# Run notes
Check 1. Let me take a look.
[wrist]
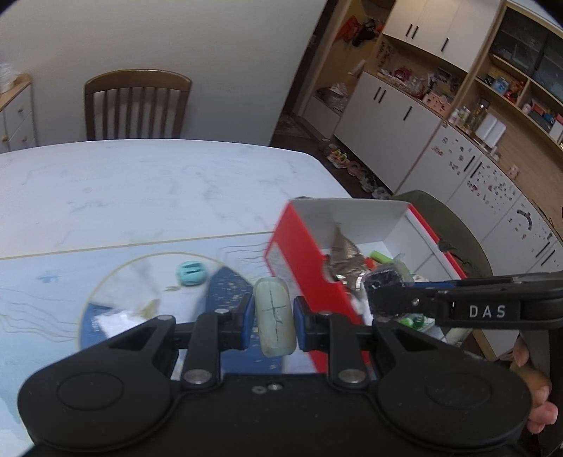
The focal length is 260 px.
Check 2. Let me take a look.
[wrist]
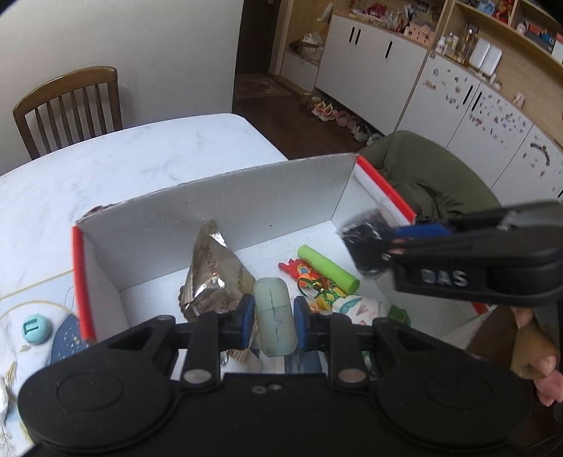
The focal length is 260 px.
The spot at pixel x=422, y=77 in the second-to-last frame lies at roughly 183cm from the camera.
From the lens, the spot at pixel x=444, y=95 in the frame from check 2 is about 121cm away.
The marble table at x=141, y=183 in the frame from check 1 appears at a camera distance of 40cm.
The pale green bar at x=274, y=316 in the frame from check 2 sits 15cm from the camera.
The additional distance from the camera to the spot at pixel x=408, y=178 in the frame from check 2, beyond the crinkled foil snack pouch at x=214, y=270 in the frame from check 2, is 38cm.
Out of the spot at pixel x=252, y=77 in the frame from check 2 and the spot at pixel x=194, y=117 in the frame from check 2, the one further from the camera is the spot at pixel x=252, y=77 in the frame from check 2.
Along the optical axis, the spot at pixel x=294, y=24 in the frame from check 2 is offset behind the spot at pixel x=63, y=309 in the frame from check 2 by 186cm.
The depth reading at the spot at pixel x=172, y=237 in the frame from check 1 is 36cm.
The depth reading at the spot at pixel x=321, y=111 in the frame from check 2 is 206cm.
